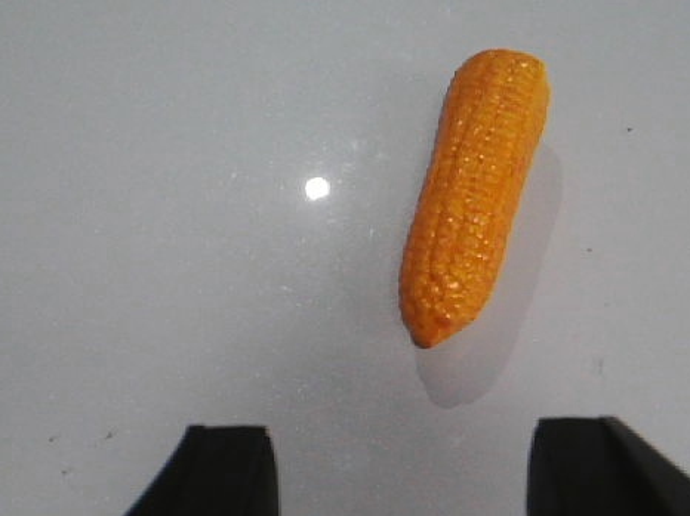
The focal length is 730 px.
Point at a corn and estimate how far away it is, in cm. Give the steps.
Location: (498, 95)
Edge pixels: (424, 346), (512, 51)
Span in the image = sqrt((512 - 424)^2 + (346 - 51)^2) = 308 px
Real span: about 13.1 cm
Depth = focal length * real span / span in the image = 730 * 13.1 / 308 = 31.0 cm
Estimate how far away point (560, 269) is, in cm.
31.4
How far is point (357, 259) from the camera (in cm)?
32.3
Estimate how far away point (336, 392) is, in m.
0.299
